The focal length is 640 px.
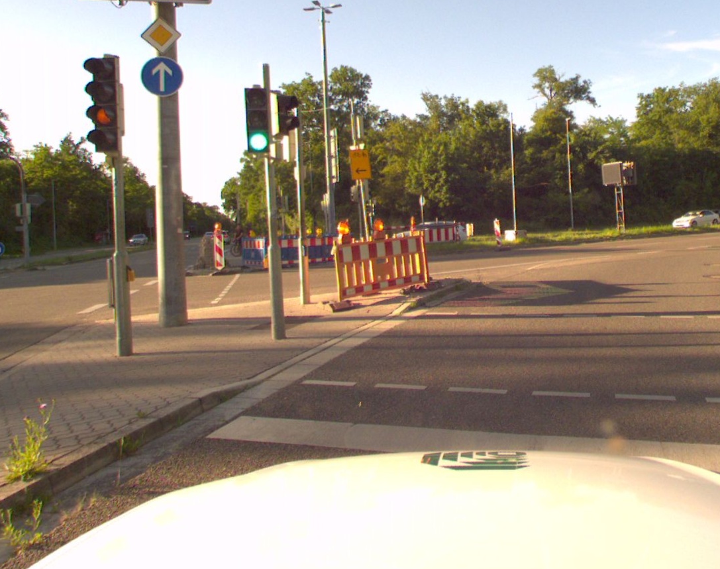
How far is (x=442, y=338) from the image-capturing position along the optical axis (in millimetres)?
7880

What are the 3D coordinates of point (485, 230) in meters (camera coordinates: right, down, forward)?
(11.27, -4.58, 54.79)

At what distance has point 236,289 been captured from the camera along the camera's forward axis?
51.8 ft

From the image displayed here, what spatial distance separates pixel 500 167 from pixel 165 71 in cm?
5916

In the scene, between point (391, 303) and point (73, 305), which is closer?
point (391, 303)

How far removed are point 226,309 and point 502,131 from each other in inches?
2276

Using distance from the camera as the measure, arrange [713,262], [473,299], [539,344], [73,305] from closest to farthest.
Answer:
[539,344], [473,299], [73,305], [713,262]

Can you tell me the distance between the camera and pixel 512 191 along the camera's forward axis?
57845 millimetres

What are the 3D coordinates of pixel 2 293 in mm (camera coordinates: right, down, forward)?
(-9312, 115, 19280)

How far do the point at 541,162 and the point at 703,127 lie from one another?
21.1 m

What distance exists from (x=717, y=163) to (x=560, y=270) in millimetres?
64520

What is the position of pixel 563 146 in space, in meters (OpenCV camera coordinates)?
(21.39, -14.05, 63.11)

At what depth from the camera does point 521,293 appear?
38.9 feet

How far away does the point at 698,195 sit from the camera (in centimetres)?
6333

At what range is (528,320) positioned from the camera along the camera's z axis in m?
8.97

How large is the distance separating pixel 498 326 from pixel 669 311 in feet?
8.95

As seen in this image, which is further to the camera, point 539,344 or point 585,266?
point 585,266

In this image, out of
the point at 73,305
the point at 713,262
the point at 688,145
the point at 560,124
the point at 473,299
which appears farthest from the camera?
the point at 688,145

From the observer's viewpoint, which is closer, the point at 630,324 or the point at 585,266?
the point at 630,324

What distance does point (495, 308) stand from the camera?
1007cm

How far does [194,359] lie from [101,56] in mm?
3561

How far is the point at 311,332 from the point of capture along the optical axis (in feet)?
28.9

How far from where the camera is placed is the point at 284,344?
8.03m
